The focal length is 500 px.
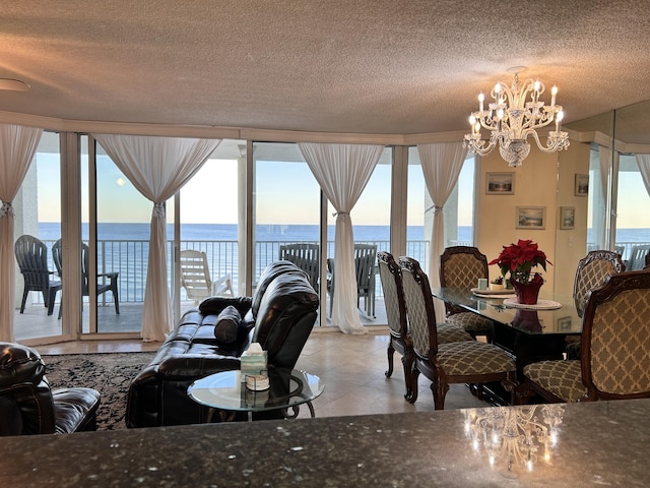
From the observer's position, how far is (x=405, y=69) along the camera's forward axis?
3332 mm

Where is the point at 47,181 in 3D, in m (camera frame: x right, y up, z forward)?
(-3.00, 0.68, 5.39)

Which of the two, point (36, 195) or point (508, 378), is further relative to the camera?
point (36, 195)

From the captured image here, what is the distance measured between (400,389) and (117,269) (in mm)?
3534

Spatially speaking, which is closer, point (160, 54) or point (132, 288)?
point (160, 54)

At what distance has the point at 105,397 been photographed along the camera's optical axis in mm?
3736

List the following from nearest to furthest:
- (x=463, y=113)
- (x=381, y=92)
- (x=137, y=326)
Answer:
(x=381, y=92) < (x=463, y=113) < (x=137, y=326)

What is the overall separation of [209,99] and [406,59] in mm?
1877

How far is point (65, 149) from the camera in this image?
17.6ft

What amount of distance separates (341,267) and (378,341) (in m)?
0.96

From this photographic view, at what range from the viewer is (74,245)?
548cm

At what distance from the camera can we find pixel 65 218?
5418 millimetres

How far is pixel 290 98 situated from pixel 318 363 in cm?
241

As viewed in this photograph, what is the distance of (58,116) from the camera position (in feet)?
16.6

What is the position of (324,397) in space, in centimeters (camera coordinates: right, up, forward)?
(0, -116, 380)

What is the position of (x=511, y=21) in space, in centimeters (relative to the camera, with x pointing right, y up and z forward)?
(93, 111, 249)

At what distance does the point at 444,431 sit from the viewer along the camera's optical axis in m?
0.89

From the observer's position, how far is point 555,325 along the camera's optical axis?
303 cm

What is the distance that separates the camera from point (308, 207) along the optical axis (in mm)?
6070

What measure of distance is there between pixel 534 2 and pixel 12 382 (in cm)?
267

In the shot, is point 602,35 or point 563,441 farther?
point 602,35

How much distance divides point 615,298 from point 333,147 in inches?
156

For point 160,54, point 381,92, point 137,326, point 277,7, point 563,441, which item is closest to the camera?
point 563,441
